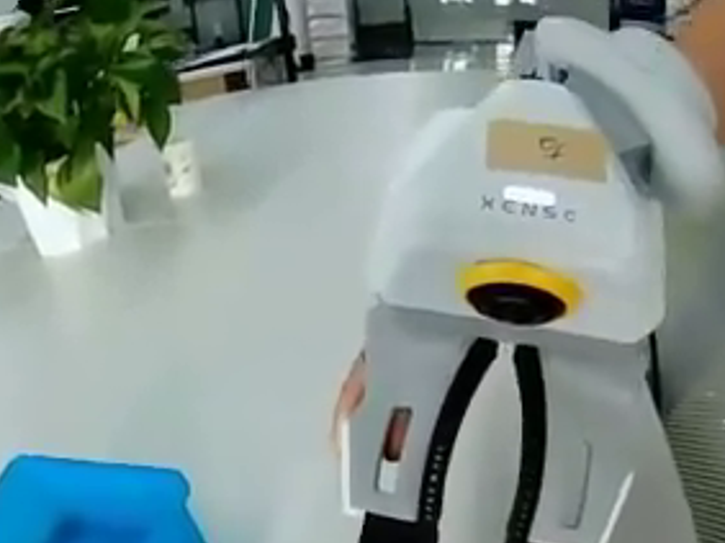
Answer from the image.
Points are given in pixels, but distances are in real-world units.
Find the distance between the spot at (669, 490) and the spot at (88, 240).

69.1 centimetres.

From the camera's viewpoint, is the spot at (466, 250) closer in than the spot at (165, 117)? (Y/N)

Y.

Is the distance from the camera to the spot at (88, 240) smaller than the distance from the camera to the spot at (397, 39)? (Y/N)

Y.

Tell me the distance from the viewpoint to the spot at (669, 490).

23.5 centimetres.

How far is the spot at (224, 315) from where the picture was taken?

44.7 centimetres.

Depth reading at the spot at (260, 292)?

47.4 centimetres.

